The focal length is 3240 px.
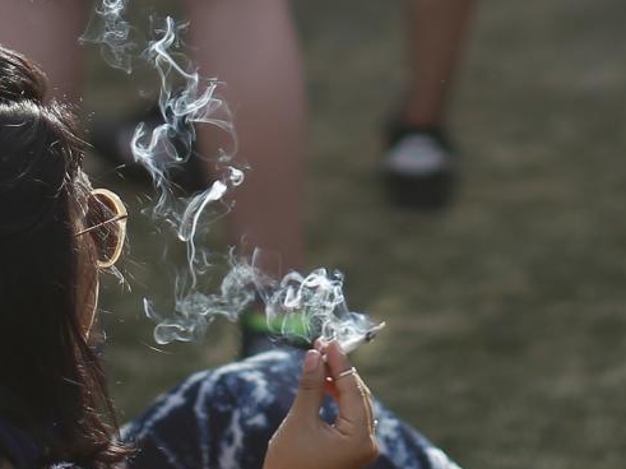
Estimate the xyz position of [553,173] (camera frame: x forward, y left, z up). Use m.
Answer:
(8.54, -0.63, 0.16)

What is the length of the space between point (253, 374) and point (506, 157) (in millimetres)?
4854

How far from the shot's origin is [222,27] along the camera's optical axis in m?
5.80

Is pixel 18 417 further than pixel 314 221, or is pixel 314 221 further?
pixel 314 221

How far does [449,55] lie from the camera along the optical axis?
26.5 ft

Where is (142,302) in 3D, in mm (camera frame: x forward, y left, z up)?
(7090, 374, -149)

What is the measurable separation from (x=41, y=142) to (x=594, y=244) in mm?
4780

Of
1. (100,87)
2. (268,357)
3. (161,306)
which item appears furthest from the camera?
(100,87)

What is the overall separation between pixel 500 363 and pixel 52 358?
3445mm

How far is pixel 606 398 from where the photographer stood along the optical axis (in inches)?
241

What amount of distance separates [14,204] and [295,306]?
4.93 ft

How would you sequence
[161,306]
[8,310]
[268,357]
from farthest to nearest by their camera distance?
[161,306] > [268,357] > [8,310]

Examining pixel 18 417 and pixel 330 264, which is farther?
pixel 330 264

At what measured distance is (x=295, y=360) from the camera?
416cm

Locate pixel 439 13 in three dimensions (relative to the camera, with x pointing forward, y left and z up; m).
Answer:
(7.99, -0.31, 0.54)

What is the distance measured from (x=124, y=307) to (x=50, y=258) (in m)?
4.09

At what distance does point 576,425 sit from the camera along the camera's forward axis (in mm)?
5892

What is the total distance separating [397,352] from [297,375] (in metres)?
2.47

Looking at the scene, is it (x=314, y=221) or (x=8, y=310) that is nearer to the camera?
(x=8, y=310)

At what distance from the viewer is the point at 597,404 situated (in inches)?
239

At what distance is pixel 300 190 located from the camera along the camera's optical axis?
5991mm

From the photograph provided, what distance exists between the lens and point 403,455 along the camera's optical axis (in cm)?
402

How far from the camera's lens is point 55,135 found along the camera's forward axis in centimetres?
299
